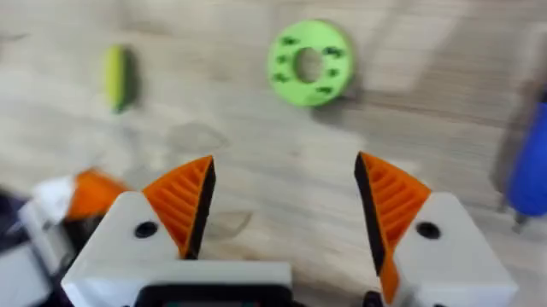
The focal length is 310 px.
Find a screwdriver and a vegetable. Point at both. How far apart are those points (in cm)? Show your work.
Screwdriver: pixel (530, 162), depth ≈ 26.2 cm
Vegetable: pixel (116, 78), depth ≈ 42.3 cm
Difference across the image ≈ 44.4 cm
Depth difference = 42.3 - 26.2 = 16.1 cm
Straight-line distance = √(difference across the image² + depth difference²) = √(44.4² + 16.1²) = 47.2 cm
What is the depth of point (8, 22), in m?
0.512
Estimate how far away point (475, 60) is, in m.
0.284
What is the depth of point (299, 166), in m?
0.390
